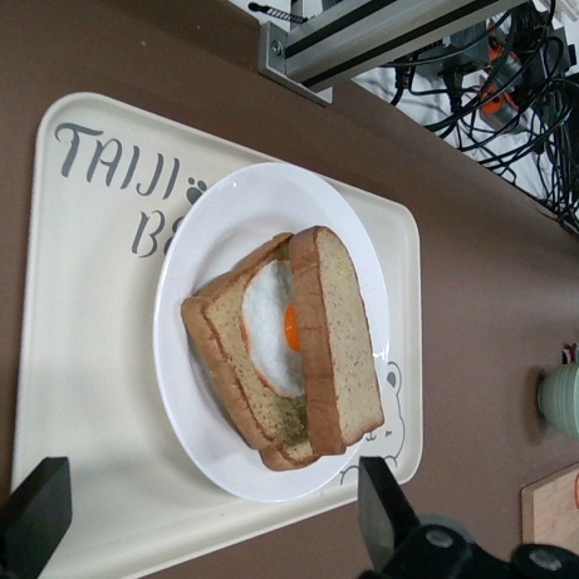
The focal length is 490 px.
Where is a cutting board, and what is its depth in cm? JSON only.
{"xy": [553, 519], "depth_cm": 71.2}
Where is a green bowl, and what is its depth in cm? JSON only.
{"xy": [567, 389], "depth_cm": 70.4}
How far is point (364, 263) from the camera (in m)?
0.394
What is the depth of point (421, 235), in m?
0.531
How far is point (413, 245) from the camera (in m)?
0.494
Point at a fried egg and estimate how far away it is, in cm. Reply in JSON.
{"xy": [269, 315], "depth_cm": 30.7}
